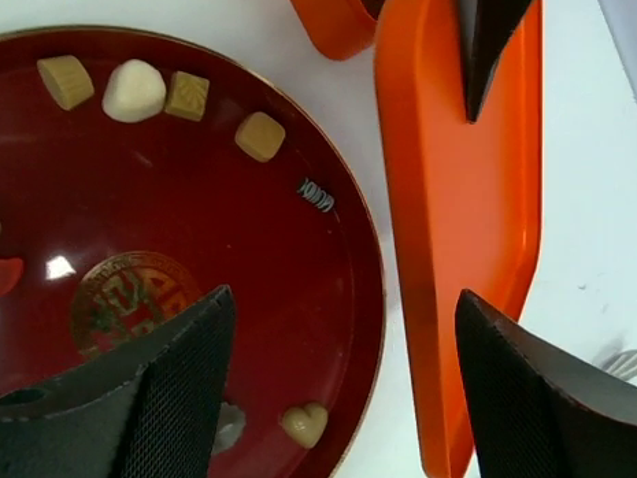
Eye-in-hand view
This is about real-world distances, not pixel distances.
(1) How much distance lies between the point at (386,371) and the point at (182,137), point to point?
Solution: 211mm.
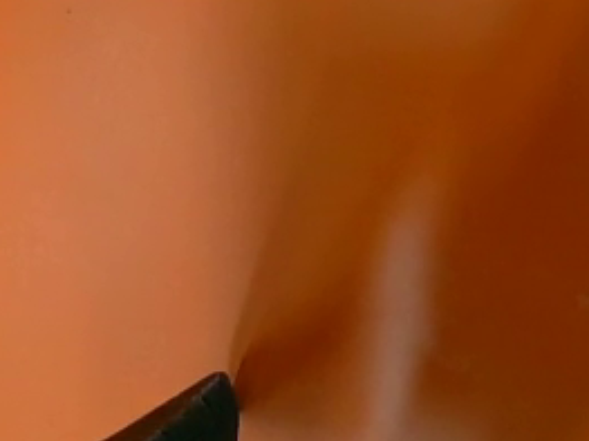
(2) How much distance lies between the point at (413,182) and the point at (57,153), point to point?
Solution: 59mm.
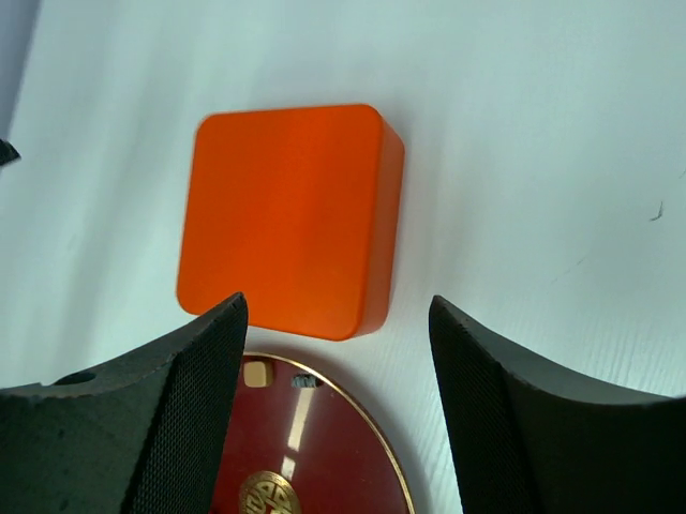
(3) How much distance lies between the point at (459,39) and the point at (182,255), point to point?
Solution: 308mm.
